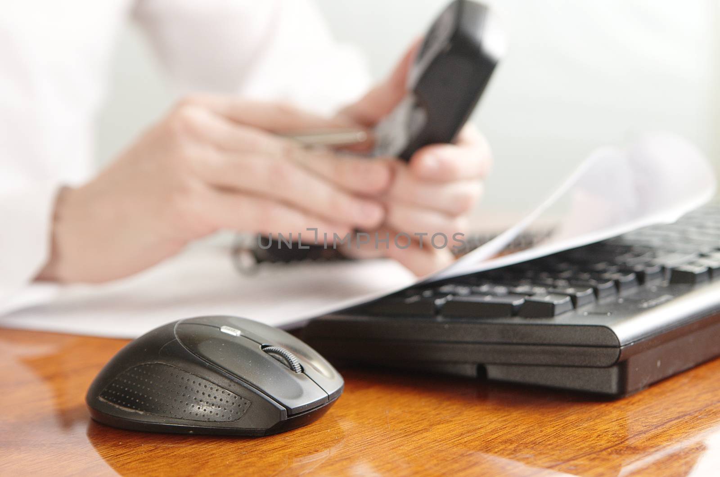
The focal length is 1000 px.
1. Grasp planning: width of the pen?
0.9 centimetres.
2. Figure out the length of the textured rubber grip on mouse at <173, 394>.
5.3 centimetres.
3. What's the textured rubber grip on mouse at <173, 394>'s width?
1.8 centimetres.
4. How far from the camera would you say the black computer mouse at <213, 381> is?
37.3 centimetres.
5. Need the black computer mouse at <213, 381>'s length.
9.4 centimetres.
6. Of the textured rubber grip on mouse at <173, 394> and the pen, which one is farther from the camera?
The pen.
